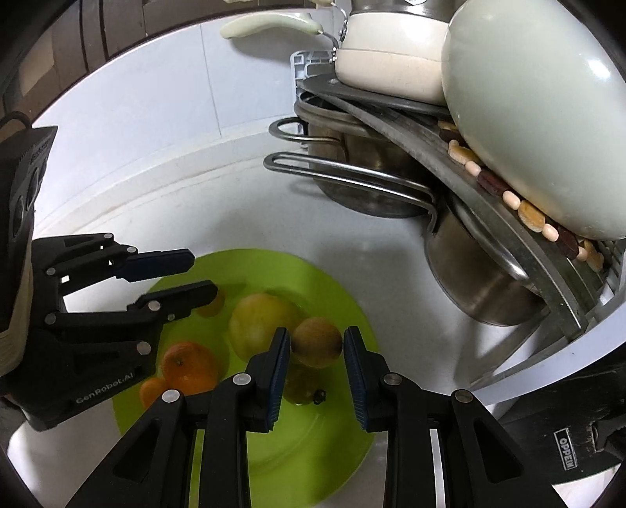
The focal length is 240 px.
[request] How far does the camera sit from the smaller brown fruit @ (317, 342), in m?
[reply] I'd estimate 0.114 metres.
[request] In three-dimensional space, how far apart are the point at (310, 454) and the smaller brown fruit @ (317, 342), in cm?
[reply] About 8.4 centimetres, straight-line.
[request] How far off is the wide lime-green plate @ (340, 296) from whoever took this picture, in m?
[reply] Its depth is about 0.183 metres.
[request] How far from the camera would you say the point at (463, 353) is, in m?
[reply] Approximately 0.168 metres.
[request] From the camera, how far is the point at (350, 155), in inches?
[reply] Its depth is about 8.2 inches.
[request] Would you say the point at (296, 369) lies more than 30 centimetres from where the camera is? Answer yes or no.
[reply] No
